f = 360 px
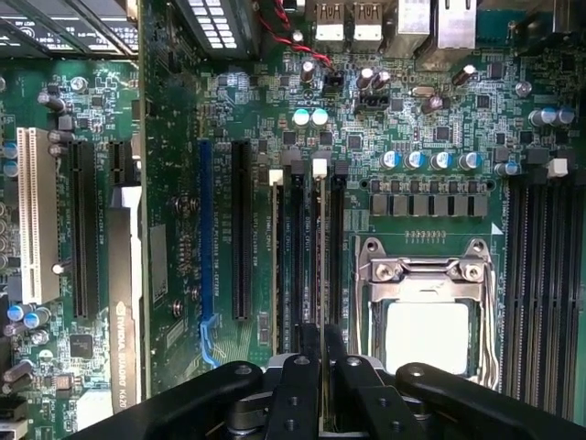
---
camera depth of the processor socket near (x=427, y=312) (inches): 7.3
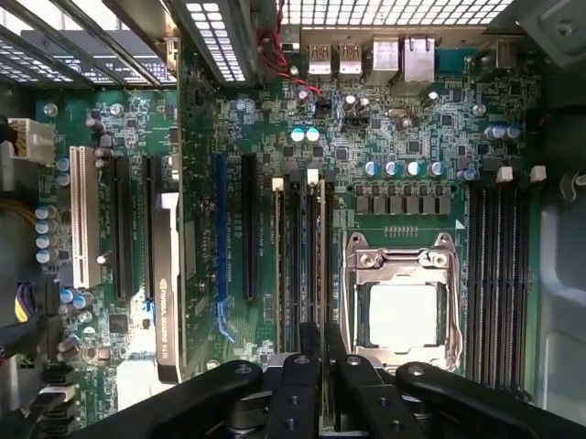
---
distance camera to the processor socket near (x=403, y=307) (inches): 8.9
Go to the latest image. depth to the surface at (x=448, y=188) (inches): 9.0
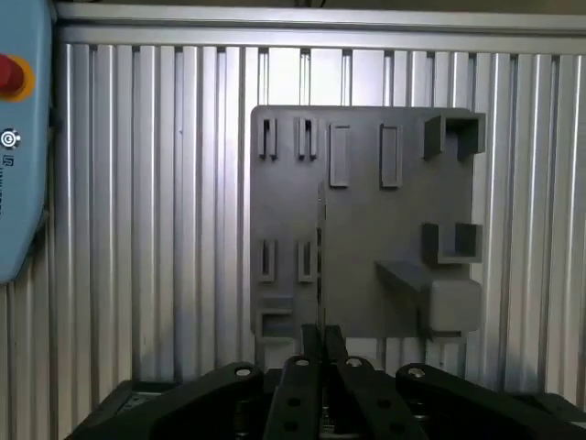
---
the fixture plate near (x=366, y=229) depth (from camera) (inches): 13.2
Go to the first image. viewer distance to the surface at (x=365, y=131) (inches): 7.3
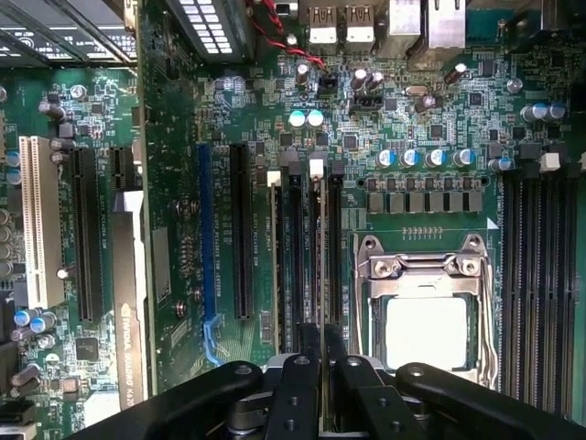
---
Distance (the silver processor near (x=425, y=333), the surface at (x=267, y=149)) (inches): 5.0
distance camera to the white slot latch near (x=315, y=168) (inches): 6.7
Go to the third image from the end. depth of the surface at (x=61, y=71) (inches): 7.7
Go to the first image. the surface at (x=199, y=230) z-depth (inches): 7.1
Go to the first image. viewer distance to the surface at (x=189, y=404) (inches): 3.3
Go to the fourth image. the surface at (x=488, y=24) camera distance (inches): 7.0
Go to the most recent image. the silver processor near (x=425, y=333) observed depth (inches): 7.4
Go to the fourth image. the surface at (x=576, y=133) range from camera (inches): 7.5
